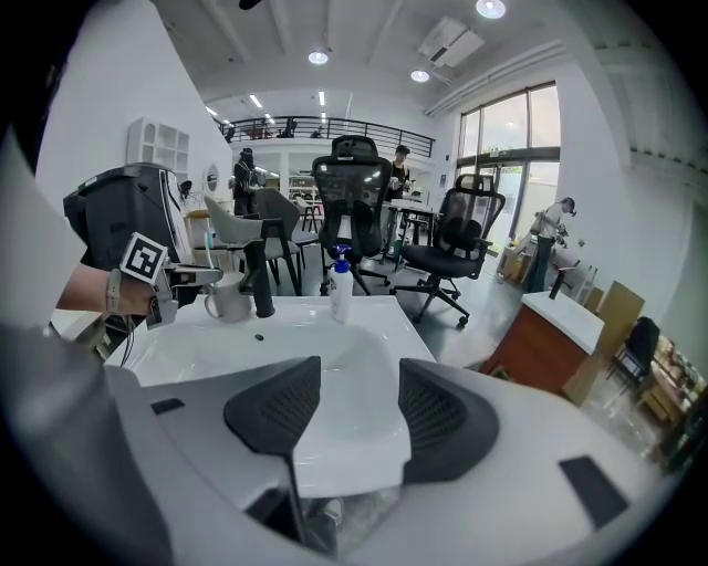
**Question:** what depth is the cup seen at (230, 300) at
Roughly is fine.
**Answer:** about 0.30 meters

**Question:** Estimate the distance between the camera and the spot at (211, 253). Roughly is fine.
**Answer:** about 1.01 meters

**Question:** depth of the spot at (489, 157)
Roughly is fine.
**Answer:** about 3.05 meters

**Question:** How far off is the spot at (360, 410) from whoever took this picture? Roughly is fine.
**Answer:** about 0.23 meters

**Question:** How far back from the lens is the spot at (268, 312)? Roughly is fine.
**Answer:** about 0.36 meters

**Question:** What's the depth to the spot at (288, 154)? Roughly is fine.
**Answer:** about 4.45 meters

